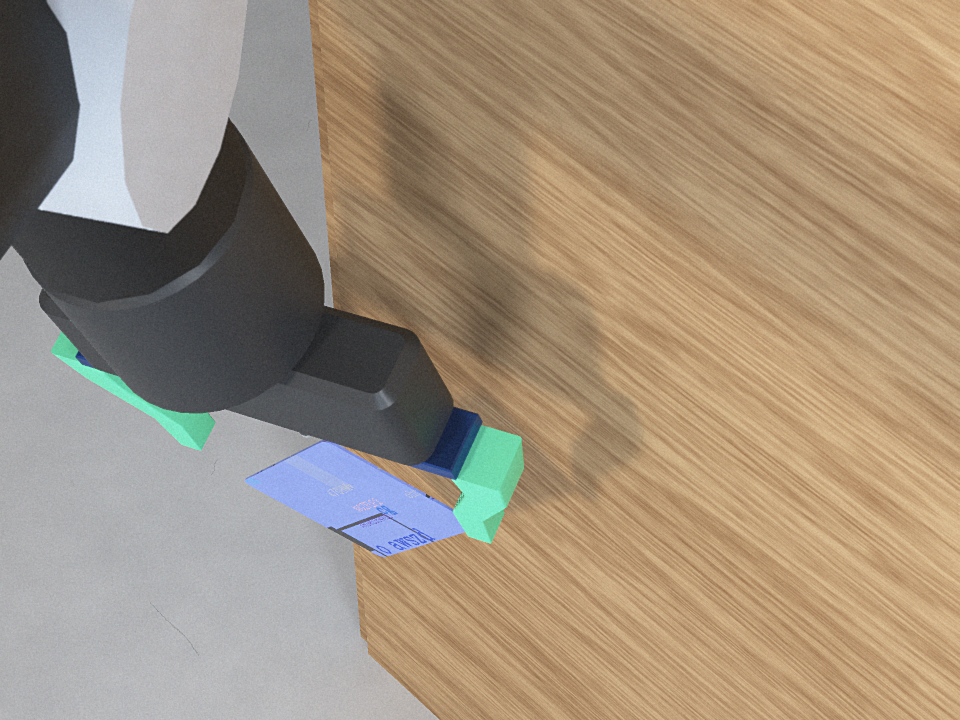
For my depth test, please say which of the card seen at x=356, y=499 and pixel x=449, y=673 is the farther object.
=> Pixel x=449, y=673.
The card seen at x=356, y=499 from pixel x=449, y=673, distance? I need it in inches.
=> 8.0 inches.
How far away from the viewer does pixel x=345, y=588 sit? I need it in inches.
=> 36.2 inches.
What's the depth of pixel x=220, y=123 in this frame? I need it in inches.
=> 18.5 inches.
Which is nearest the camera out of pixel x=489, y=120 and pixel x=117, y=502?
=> Pixel x=489, y=120.
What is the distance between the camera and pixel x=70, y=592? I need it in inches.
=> 36.2 inches.
